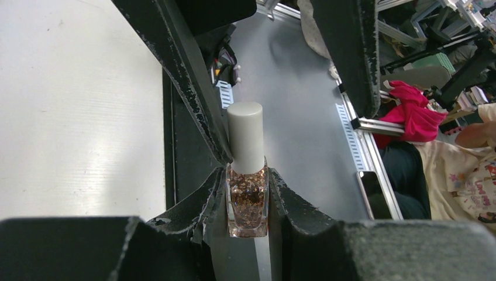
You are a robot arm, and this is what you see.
**Question:** Could you tell me the width of the small polish bottle?
**Answer:** About 2.0 centimeters

**Question:** How long is the white cap in actual size?
**Answer:** About 3.4 centimeters

**Question:** Not the length, the width: how wide is the white cap?
**Answer:** About 1.5 centimeters

**Question:** How far is the white cap from where the picture was taken?
**Answer:** About 11.0 centimeters

**Question:** what depth is the small polish bottle at
**Answer:** About 12.2 centimeters

